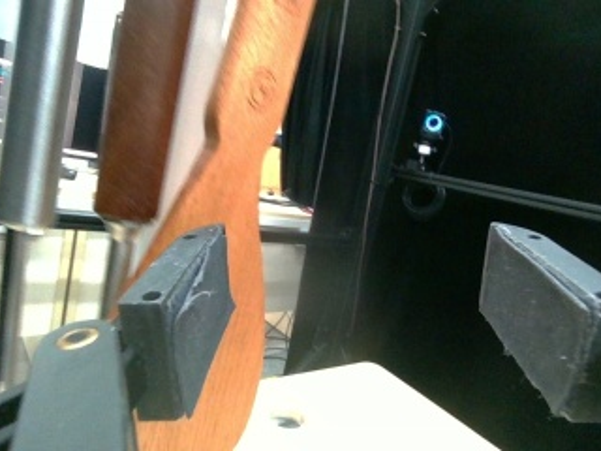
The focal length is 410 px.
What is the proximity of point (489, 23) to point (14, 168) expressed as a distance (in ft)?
4.76

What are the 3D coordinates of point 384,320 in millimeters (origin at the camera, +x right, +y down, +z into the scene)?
(323, 366, 1554)

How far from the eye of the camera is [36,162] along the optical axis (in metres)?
0.11

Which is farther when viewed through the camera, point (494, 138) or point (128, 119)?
point (494, 138)

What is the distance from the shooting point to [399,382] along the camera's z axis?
664 mm

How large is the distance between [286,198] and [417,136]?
0.89 metres

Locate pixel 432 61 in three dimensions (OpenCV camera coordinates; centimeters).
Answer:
(46.5, -57.6, 140.2)

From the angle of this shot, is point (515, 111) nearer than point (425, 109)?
Yes

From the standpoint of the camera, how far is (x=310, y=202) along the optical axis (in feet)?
6.59

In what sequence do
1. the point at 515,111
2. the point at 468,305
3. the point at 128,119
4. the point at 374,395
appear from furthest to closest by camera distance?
the point at 468,305 → the point at 515,111 → the point at 374,395 → the point at 128,119

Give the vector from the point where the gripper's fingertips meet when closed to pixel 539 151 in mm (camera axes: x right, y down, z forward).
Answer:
(665, -217, 1011)

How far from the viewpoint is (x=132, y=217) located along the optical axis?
104 millimetres

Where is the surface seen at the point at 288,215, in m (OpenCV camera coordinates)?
(-0.050, -0.044, 1.746)

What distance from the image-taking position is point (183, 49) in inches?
4.09

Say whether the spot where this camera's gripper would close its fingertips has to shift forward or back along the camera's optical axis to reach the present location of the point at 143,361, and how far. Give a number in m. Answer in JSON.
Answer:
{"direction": "back", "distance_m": 0.045}

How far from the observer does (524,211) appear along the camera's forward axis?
115.7 centimetres

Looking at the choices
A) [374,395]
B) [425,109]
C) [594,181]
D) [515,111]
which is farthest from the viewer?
[425,109]

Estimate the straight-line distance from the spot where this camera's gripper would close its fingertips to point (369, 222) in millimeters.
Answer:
1371

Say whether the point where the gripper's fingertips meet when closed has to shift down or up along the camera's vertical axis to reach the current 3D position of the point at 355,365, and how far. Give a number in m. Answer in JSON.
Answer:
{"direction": "down", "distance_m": 0.233}

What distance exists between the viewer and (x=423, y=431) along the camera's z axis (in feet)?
1.79

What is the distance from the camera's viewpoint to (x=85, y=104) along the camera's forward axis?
1.49 meters

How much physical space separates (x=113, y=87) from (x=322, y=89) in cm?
177.2

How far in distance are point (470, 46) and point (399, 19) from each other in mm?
255

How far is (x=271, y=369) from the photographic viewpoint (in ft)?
5.83

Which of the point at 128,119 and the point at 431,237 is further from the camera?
the point at 431,237

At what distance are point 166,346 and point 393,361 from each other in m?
1.56

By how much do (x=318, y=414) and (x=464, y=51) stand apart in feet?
4.07
